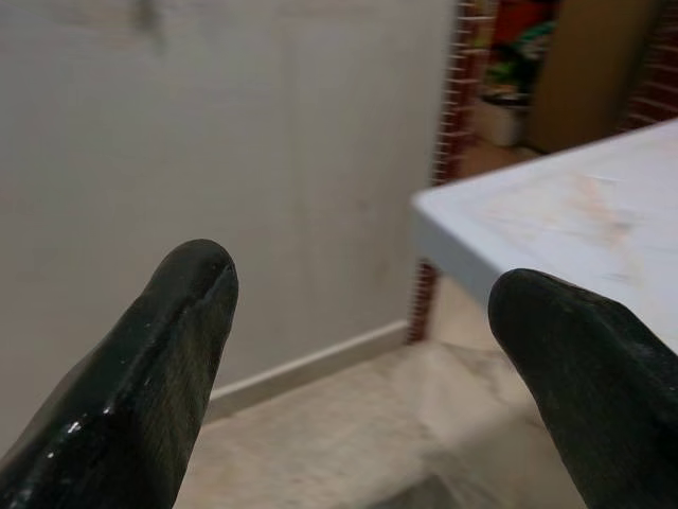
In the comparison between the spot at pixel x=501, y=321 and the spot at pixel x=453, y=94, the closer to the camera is the spot at pixel x=501, y=321.
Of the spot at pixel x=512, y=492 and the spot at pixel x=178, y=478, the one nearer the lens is the spot at pixel x=178, y=478.
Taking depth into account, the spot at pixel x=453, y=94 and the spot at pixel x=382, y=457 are 766 millimeters apart.
